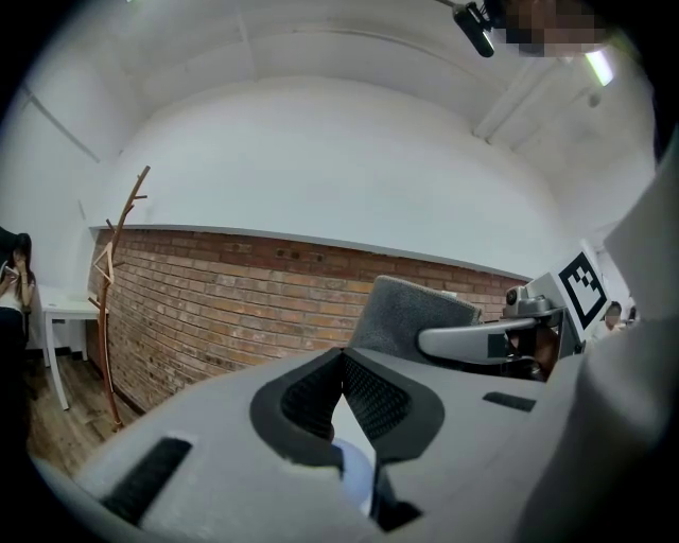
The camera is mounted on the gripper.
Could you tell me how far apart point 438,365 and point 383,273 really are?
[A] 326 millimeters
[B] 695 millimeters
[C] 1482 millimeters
B

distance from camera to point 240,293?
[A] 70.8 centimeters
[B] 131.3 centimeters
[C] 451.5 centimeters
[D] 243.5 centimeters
A

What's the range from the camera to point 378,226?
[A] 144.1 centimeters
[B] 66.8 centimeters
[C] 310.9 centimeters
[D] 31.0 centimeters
B

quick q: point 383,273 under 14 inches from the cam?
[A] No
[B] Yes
A

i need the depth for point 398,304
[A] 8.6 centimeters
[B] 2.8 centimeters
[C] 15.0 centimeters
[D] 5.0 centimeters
C

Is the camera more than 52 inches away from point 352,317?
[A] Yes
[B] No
B

